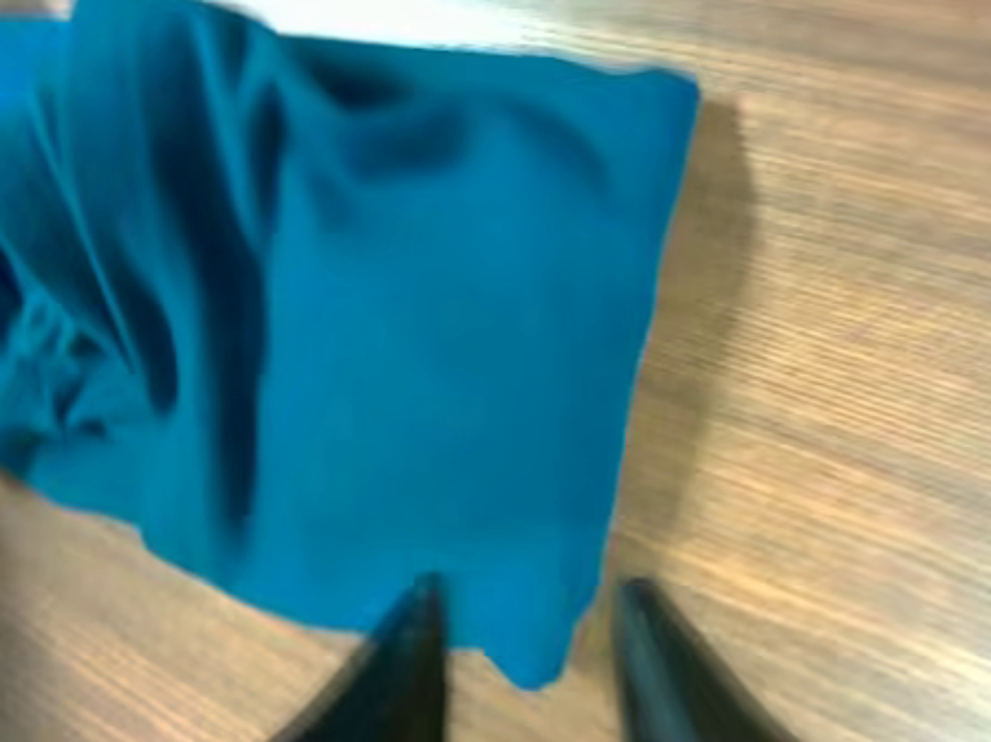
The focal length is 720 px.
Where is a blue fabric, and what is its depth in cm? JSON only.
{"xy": [254, 258], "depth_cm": 23.8}
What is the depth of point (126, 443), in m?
0.27
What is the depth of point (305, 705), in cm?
27.1
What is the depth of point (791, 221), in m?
0.20
